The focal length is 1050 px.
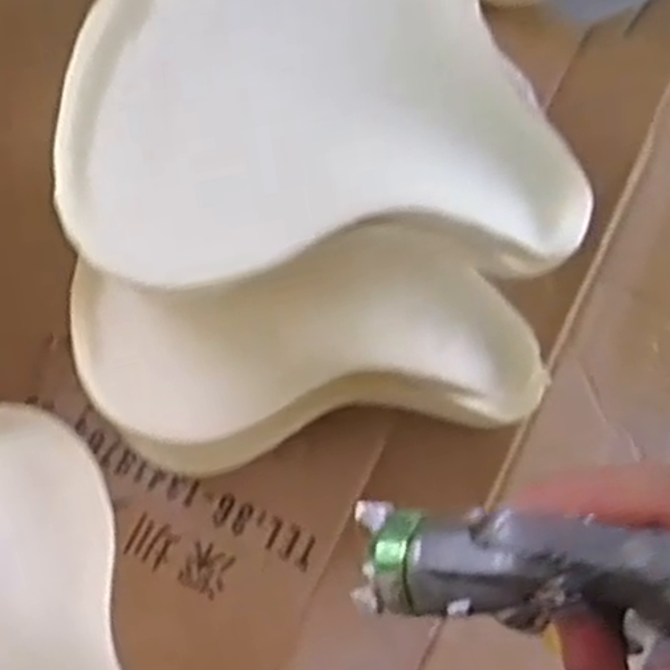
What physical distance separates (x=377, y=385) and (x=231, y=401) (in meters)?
0.086

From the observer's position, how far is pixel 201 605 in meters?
0.619

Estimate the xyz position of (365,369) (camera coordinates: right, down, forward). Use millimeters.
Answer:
(17, 19, 578)

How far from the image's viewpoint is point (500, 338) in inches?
23.40

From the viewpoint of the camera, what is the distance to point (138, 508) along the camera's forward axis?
639mm

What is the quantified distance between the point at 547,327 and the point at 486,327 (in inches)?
4.47

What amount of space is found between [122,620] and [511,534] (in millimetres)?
417

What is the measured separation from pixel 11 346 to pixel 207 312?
18.7cm

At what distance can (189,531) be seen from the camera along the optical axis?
2.082ft

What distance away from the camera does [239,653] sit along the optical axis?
2.002 ft

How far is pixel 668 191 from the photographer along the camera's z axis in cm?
69.7

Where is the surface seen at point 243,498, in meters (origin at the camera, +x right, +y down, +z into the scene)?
(-0.058, 0.103, 0.651)

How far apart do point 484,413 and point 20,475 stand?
261 millimetres

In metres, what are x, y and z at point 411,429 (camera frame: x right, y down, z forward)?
(0.049, 0.061, 0.670)

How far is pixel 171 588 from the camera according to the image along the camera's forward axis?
0.622 metres

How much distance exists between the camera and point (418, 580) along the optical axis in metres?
0.292

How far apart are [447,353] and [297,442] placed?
0.404 feet

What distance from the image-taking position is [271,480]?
657 millimetres
